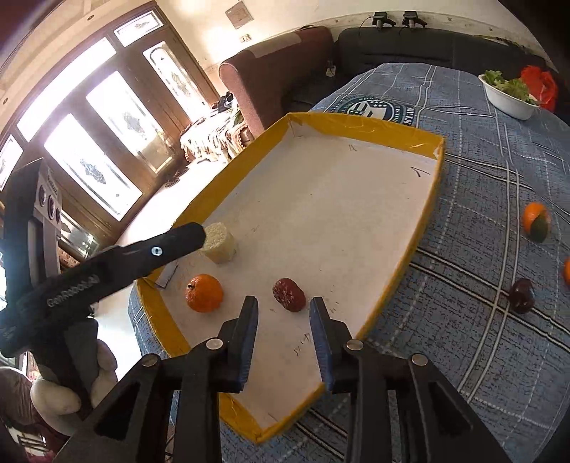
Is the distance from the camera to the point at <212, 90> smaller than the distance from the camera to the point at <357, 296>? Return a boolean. False
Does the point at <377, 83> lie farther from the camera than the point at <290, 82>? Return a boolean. False
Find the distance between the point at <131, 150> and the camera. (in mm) 2179 mm
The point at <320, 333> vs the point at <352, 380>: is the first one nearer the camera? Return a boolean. False
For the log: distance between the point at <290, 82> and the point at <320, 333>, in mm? 1471 mm
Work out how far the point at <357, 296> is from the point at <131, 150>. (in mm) 3126 mm
